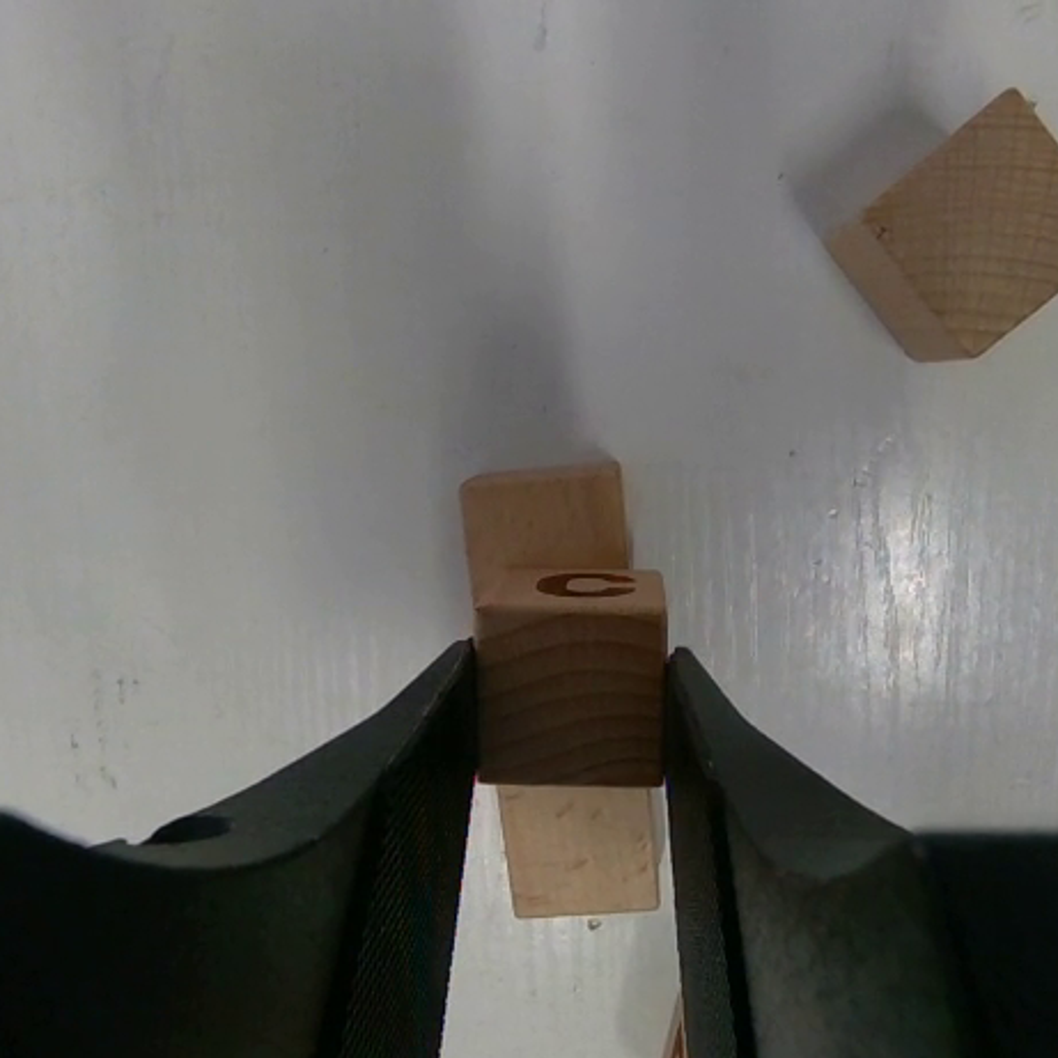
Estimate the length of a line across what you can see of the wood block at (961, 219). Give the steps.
True size ≈ 2.9 cm
Edges: (918, 166), (1034, 311)
Apparent size = √((1034 - 918)² + (311 - 166)²) = 186 px
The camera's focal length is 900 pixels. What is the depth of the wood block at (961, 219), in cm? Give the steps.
Depth = focal length · true size / apparent size = 900 · 2.9 / 186 = 14.0 cm
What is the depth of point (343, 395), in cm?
17.6
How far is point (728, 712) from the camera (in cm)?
11.3
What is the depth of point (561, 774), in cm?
14.2
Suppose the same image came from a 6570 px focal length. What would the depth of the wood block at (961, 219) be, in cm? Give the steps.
Depth = focal length · true size / apparent size = 6570 · 2.9 / 186 = 102.4 cm
